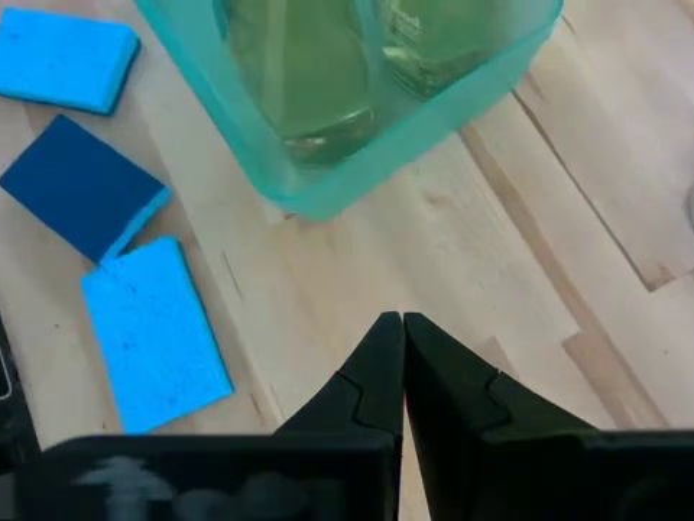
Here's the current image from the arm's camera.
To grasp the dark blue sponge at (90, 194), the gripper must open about 6.2 centimetres.
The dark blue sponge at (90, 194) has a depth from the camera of 29.7 centimetres.
